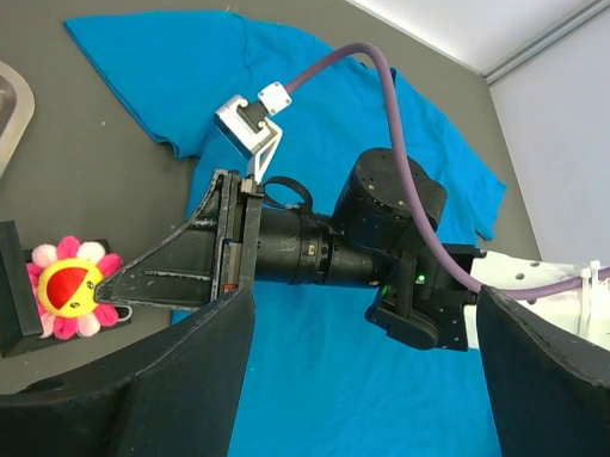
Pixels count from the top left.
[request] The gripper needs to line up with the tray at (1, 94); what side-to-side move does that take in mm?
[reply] 273 to the left
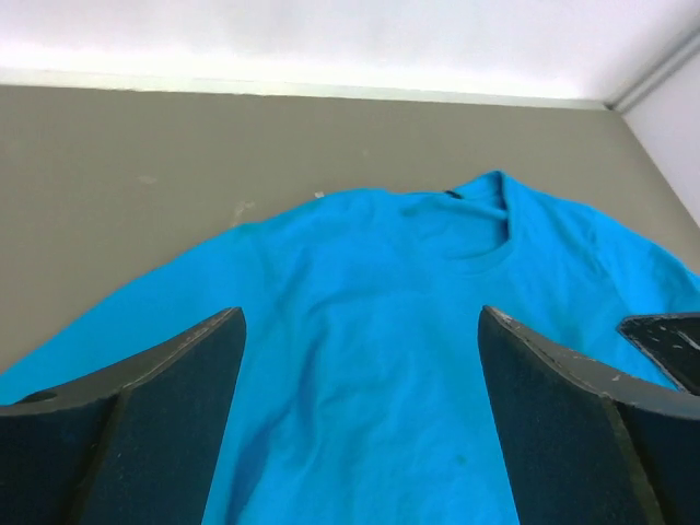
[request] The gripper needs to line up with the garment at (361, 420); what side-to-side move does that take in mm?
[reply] 3 to the right
